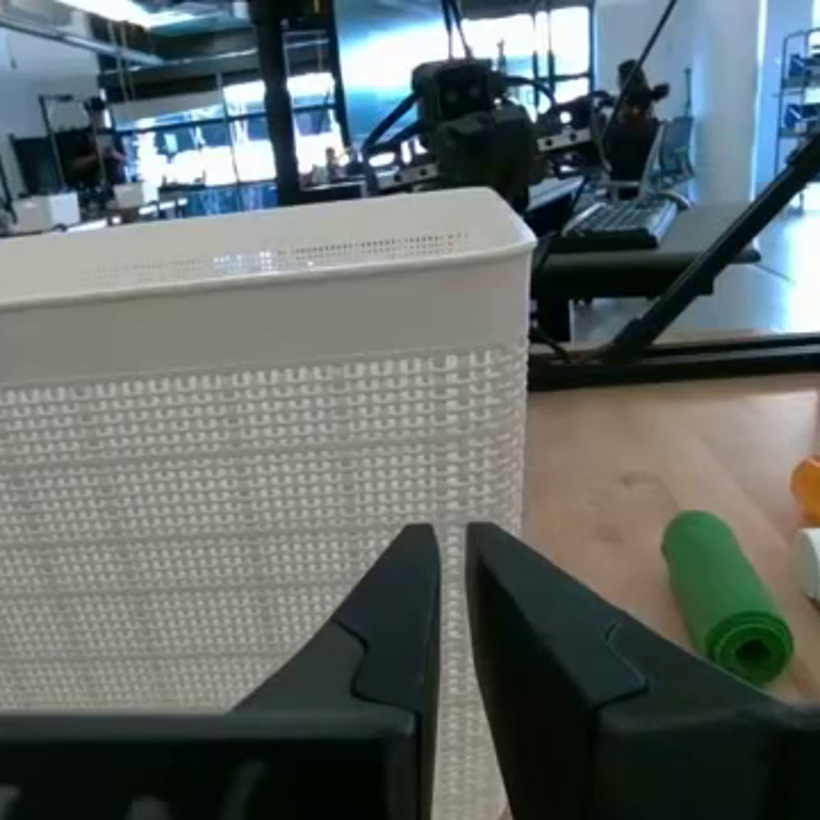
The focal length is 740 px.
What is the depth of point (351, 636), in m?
0.07
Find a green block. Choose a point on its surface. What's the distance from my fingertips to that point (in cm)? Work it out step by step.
Where the fingertips would meet: pixel (442, 546), depth: about 11.0 cm
Green block: pixel (723, 597), depth: about 35.0 cm
Forward = object depth - fingertip depth = 35.0 - 11.0 = 24.0 cm
Right of the fingertips: about 15.6 cm
Down from the fingertips: about 6.7 cm
Distance = sqrt(forward^2 + right^2 + down^2) = sqrt(24.0^2 + 15.6^2 + 6.7^2) = 29.4 cm
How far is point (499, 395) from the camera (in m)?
0.20
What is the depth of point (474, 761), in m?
0.26
